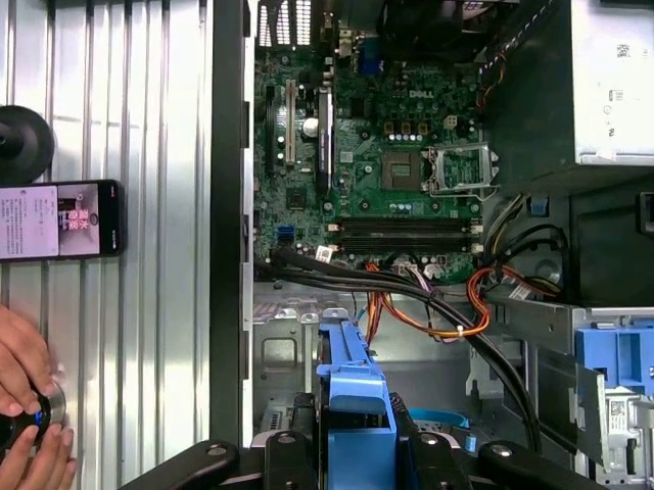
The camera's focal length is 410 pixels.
### Between the phone near [61, 219] and pixel [595, 418], which is further from where the shot was taken?
A) pixel [595, 418]
B) the phone near [61, 219]
B

### Between pixel [44, 459] and the disk near [354, 388], which is further from where the shot was taken?
A) the disk near [354, 388]
B) pixel [44, 459]
B

### Between pixel [526, 343] and pixel [390, 221], which is further from where the shot was taken?
A) pixel [526, 343]
B) pixel [390, 221]
B

